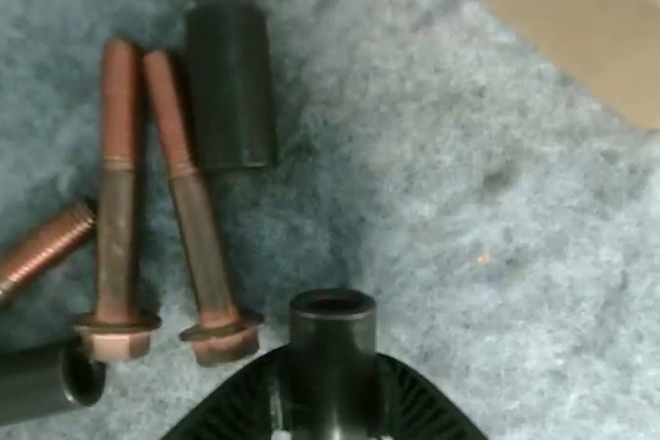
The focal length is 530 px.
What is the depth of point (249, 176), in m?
0.134
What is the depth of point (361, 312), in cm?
11.0
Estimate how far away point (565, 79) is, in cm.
12.7
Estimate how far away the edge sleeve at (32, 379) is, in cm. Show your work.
Actual size ≈ 1.7 cm
Endpoints: (26, 350), (41, 417)
Size in pixels = √((41 − 26)² + (417 − 350)²) = 69 px
Distance = focal length × actual size ÷ size in pixels = 530 × 1.7 ÷ 69 = 13.1 cm
